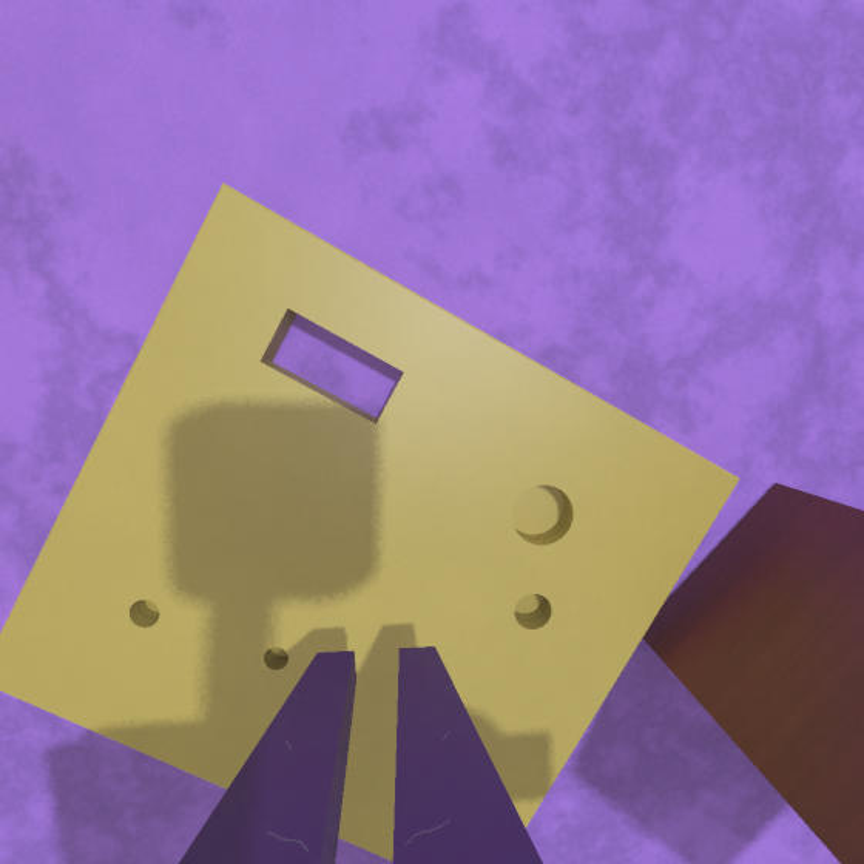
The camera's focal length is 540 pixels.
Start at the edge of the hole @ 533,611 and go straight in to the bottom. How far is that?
approx. 1 cm
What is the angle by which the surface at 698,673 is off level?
approx. 90°
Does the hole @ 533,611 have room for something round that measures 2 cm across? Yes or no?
no
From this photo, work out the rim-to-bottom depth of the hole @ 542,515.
approx. 1 cm
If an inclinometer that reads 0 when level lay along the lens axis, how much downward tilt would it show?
approx. 82°
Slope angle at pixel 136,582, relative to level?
approx. 0°
